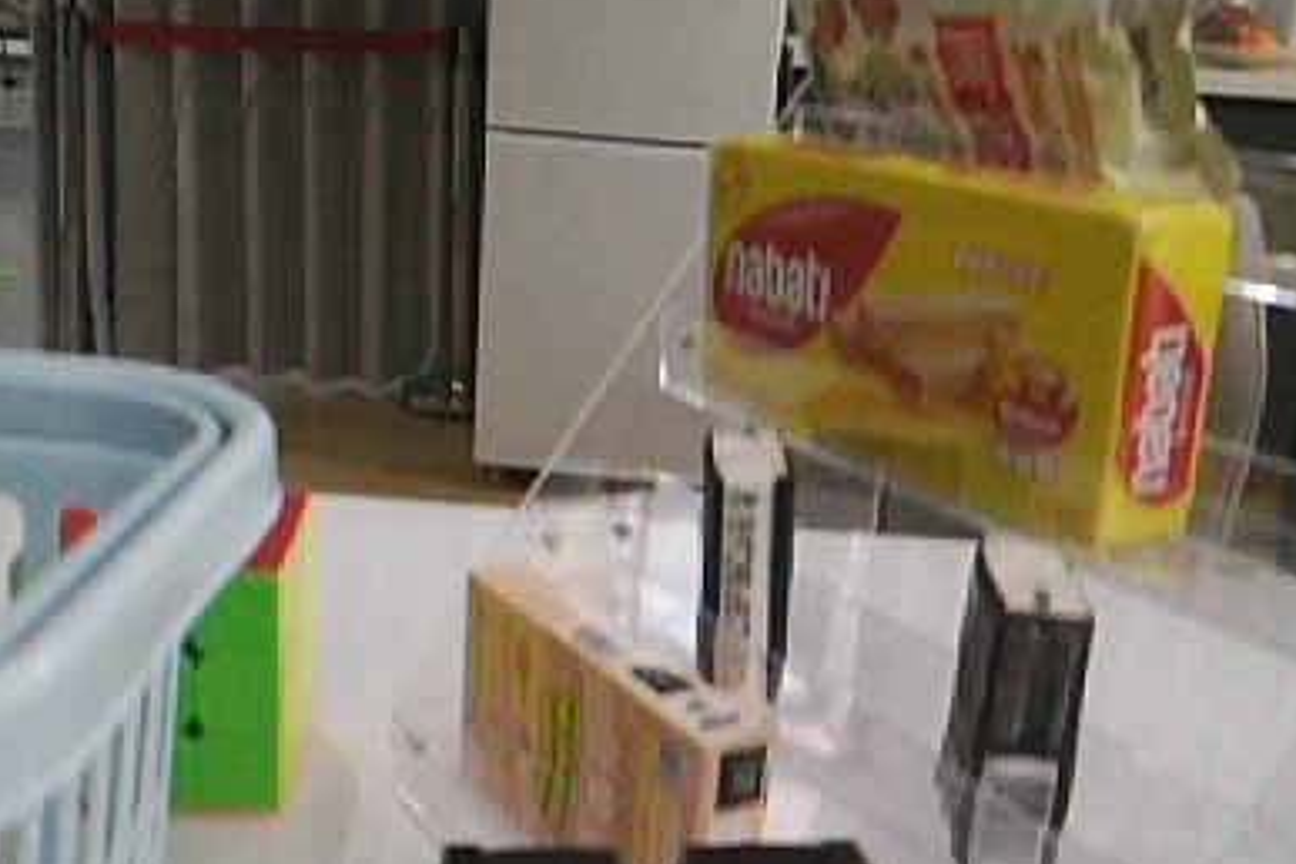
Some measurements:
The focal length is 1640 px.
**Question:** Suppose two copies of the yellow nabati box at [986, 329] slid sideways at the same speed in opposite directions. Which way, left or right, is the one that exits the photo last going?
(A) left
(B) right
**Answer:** (A) left

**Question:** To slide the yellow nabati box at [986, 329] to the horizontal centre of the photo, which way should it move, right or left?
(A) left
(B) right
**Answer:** (A) left

